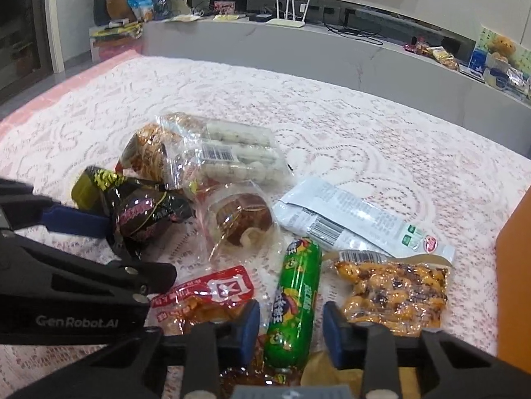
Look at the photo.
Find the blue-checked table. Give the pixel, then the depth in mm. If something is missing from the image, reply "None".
None
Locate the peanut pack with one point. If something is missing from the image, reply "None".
[392, 292]
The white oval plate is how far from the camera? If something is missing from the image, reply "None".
None
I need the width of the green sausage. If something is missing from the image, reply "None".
approximately 21 mm
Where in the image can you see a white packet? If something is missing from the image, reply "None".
[359, 221]
